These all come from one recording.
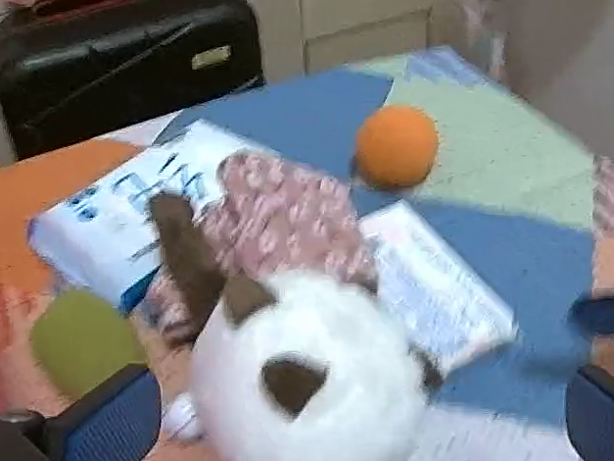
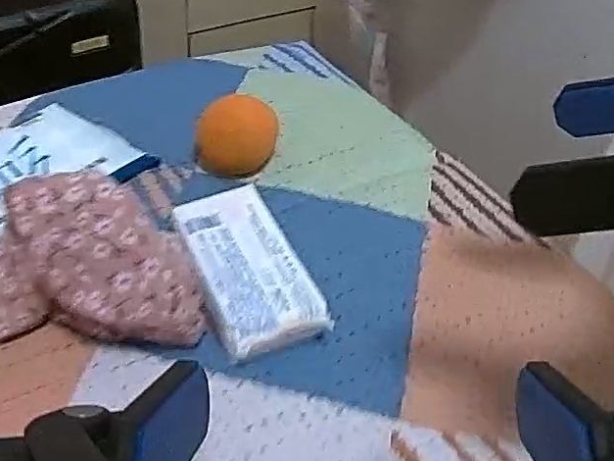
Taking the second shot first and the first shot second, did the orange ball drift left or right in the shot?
Right
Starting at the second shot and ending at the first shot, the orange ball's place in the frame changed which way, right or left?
Right
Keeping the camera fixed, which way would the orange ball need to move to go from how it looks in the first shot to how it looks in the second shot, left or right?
Left
